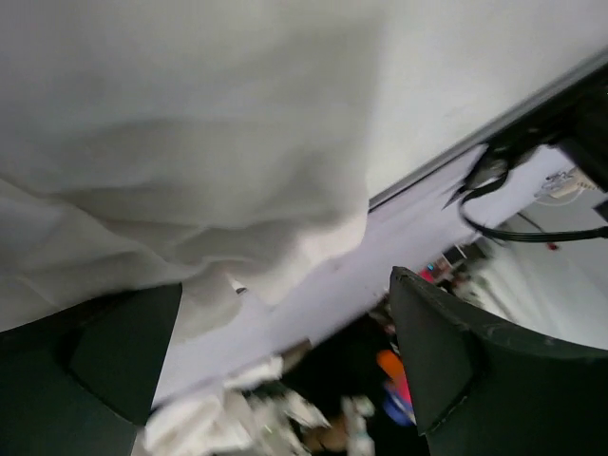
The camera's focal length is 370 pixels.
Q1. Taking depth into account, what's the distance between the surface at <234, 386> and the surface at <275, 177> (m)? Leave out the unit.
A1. 0.512

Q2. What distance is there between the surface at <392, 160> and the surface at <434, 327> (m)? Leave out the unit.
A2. 0.113

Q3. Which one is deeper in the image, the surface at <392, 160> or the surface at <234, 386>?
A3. surface at <234, 386>

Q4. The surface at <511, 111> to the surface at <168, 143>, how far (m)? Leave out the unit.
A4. 0.223

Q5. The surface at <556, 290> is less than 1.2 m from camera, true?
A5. no

